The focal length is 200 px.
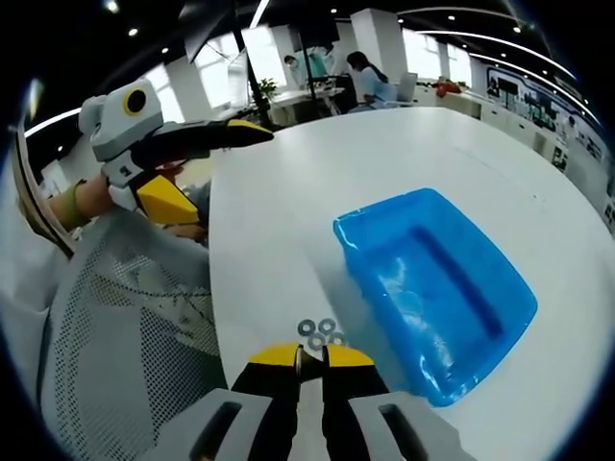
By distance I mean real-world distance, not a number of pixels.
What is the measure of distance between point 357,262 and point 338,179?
204 mm

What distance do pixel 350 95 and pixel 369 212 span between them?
2275mm

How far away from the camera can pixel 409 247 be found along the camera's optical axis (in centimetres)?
19.9

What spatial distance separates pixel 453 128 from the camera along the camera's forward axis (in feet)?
1.509

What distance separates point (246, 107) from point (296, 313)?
703 millimetres

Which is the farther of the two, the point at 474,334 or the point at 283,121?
the point at 283,121

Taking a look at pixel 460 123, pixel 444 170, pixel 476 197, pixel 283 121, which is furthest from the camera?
pixel 283 121

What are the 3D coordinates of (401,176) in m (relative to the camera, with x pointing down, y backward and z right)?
(-0.115, -0.296, 0.150)

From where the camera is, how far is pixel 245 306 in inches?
7.58

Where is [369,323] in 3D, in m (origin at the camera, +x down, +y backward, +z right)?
(0.066, -0.160, 0.051)

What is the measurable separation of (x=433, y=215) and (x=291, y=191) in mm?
215

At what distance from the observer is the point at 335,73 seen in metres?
1.259

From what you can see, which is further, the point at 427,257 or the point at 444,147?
the point at 444,147

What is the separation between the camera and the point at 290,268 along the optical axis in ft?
0.706

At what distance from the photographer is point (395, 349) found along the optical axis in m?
0.133

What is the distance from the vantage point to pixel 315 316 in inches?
6.85

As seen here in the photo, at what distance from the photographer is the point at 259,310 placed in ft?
0.614
